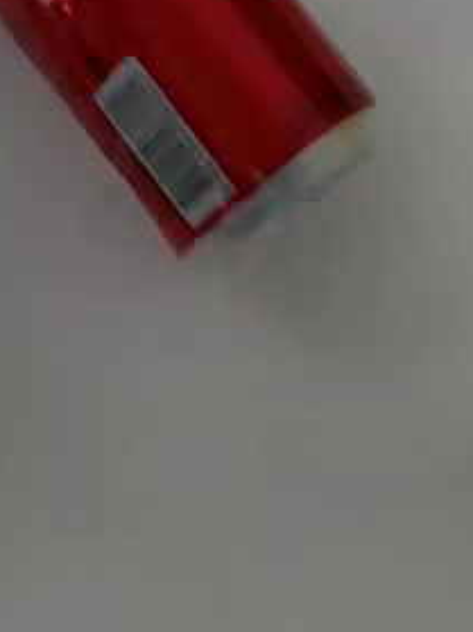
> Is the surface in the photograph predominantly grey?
Yes, the surface is predominantly grey.
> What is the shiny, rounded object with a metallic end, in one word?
Can
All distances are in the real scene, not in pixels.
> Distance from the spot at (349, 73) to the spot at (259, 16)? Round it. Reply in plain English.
The segment joining the spot at (259, 16) and the spot at (349, 73) has a length of 2 cm.
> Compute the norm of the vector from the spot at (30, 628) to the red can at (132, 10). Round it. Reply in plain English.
In the real scene, the spot at (30, 628) and the red can at (132, 10) are separated by 14 cm, point to point.
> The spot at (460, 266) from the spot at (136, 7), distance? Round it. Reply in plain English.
As the crow flies, the spot at (460, 266) to the spot at (136, 7) is 10 cm.
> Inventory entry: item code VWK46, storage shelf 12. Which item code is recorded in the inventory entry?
Item code VWK46
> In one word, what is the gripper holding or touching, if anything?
Nothing
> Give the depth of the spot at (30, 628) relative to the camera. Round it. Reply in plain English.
The estimated depth of the spot at (30, 628) from the camera is 21 cm.
